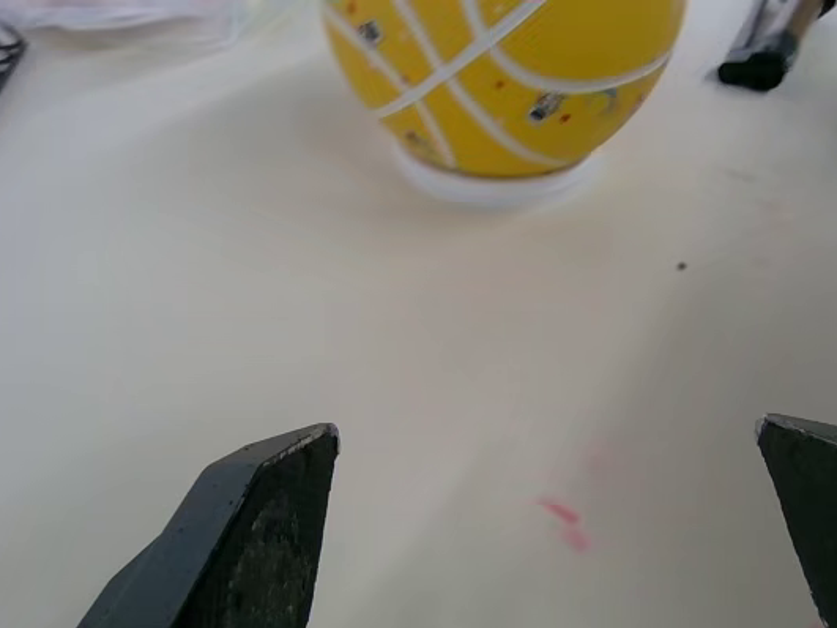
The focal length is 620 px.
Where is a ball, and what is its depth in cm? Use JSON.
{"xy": [492, 87], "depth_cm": 25.0}
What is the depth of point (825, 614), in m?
0.084
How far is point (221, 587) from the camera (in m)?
0.060
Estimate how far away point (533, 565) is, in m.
0.186
